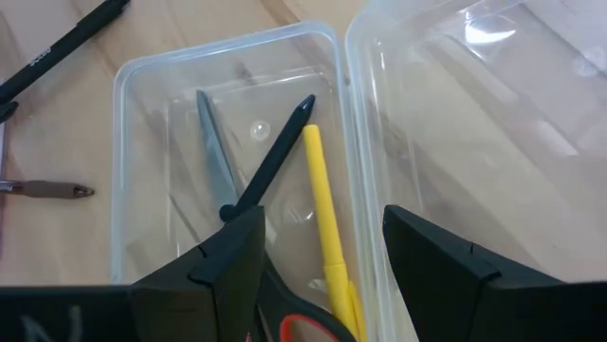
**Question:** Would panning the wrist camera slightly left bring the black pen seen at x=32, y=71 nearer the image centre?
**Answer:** yes

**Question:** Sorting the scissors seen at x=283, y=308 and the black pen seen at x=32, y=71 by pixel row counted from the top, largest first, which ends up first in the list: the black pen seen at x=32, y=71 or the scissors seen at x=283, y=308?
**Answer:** the scissors

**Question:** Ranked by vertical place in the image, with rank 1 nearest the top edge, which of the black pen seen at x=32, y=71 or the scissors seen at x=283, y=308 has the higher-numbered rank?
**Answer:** the scissors

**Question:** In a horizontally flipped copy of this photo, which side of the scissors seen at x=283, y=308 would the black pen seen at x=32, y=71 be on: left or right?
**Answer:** right

